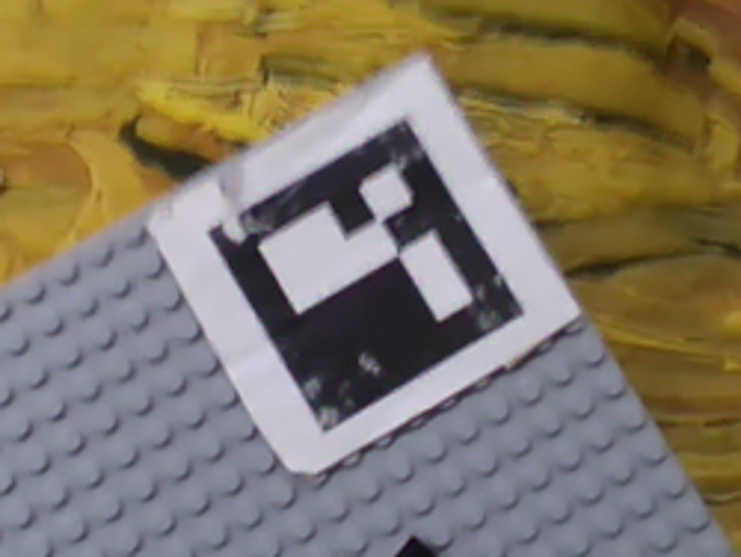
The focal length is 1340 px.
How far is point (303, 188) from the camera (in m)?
0.286
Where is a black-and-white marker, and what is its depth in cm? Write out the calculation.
Position in the image: (366, 277)
Edges: (217, 350), (504, 184)
Apparent size = √((504 - 217)² + (350 - 184)²) = 332 px
Real size ≈ 7.1 cm
Distance from the camera = focal length × real size / apparent size = 1340 × 7.1 / 332 = 28.7 cm
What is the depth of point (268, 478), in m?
0.278
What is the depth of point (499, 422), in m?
0.281
